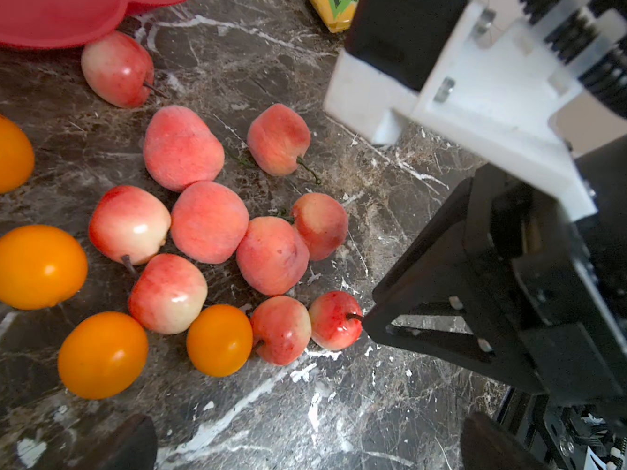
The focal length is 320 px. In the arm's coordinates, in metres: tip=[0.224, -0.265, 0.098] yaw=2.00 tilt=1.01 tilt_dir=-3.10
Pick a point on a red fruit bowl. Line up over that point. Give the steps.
Red fruit bowl: at (24, 10)
Going straight down, the gripper lands at: (215, 422)
Offset right in the picture ≈ -0.135 m
Offset up in the picture ≈ 0.196 m
Picture right, in the arm's axes = (cos(yaw), sin(yaw)) = (cos(2.00), sin(2.00)) = (-0.416, 0.909)
Picture up, in the arm's axes = (-sin(yaw), cos(yaw)) = (-0.909, -0.416)
Move = offset right × picture right + offset up × picture up = -0.135 × (-0.416, 0.909) + 0.196 × (-0.909, -0.416) = (-0.122, -0.204) m
Goal = tip + move = (0.224, -0.265) + (-0.122, -0.204) = (0.102, -0.469) m
Length of the move = √((-0.122)² + (-0.204)²) = 0.238 m
Lined up to begin with (within 0.02 m)? 0.238 ≥ 0.02, so no
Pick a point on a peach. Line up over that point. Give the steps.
Peach: at (208, 228)
Going straight down, the gripper lands at: (215, 422)
Offset right in the picture ≈ -0.025 m
Offset up in the picture ≈ 0.083 m
Picture right, in the arm's axes = (cos(yaw), sin(yaw)) = (cos(2.00), sin(2.00)) = (-0.416, 0.909)
Picture up, in the arm's axes = (-sin(yaw), cos(yaw)) = (-0.909, -0.416)
Move = offset right × picture right + offset up × picture up = -0.025 × (-0.416, 0.909) + 0.083 × (-0.909, -0.416) = (-0.065, -0.057) m
Goal = tip + move = (0.224, -0.265) + (-0.065, -0.057) = (0.159, -0.322) m
Length of the move = √((-0.065)² + (-0.057)²) = 0.086 m
Lined up to begin with (within 0.02 m)? 0.086 ≥ 0.02, so no
